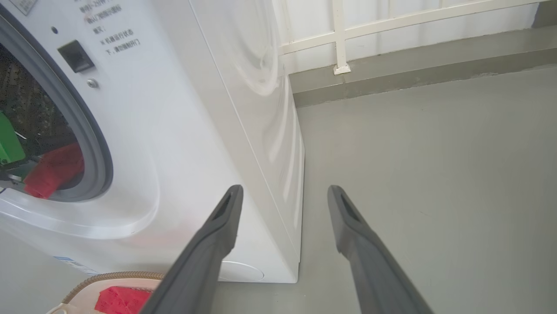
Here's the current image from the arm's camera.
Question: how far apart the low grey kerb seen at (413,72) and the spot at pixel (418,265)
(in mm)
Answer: 690

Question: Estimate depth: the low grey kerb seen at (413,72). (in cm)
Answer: 77.1

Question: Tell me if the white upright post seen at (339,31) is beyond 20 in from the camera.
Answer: yes

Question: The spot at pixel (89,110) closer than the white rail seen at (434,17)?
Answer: yes

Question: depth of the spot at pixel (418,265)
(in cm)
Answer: 37.7

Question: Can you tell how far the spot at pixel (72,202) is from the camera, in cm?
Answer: 32.1

